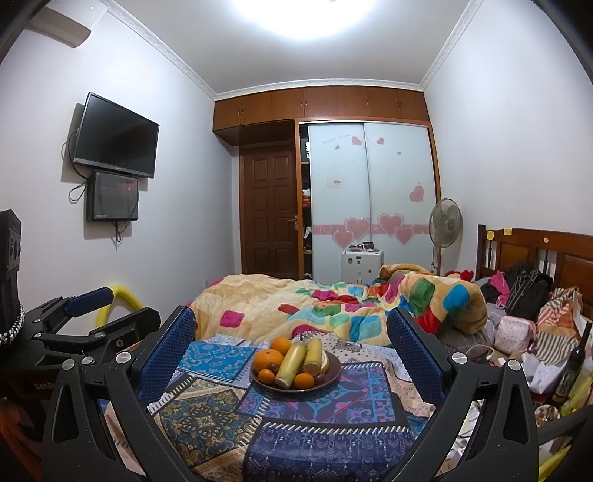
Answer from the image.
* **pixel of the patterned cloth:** column 208, row 419
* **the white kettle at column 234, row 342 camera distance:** Not visible.
